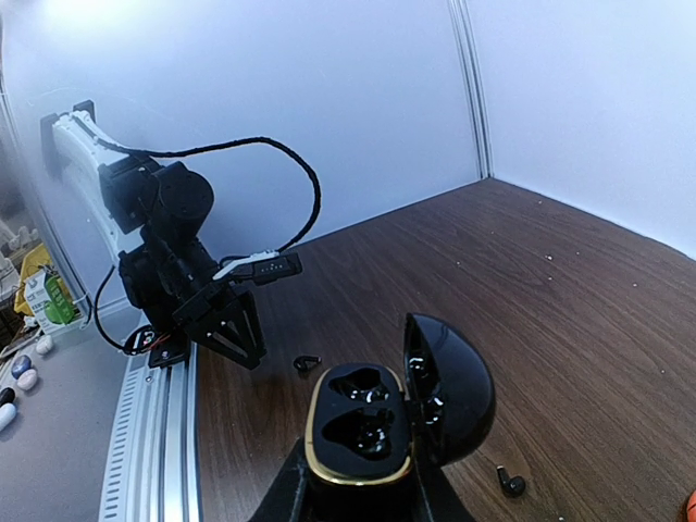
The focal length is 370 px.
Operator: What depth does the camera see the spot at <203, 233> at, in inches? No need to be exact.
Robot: About 28 in.
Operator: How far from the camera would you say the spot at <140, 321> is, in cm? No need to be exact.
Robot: Around 61 cm.
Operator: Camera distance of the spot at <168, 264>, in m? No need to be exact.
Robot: 0.37 m or so.
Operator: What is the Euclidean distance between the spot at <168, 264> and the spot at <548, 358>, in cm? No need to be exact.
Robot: Just about 42 cm.
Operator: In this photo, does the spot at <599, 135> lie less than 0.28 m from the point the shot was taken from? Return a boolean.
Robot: false
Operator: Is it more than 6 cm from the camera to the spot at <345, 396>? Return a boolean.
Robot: true
